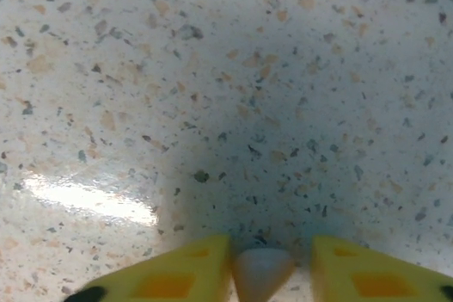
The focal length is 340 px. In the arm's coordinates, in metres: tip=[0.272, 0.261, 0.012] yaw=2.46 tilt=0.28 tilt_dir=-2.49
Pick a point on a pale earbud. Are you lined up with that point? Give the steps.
Pale earbud: at (262, 271)
Spot straight below the gripper: (270, 251)
Error right in the image ≈ -0.002 m
Error up in the image ≈ -0.002 m
Image right, in the arm's axes = (cos(yaw), sin(yaw)) = (cos(2.46), sin(2.46)) = (-0.777, 0.630)
Image up, in the arm's axes = (-sin(yaw), cos(yaw)) = (-0.630, -0.777)
Move = error right × image right + error up × image up = -0.002 × (-0.777, 0.630) + (-0.002) × (-0.630, -0.777) = (0.003, 0.000) m
Goal = tip + move = (0.272, 0.261) + (0.003, 0.000) = (0.275, 0.261) m
Length of the move = √(0.003² + 0.000²) = 0.003 m
Lined up (within 0.02 m)? 0.003 < 0.02, so yes
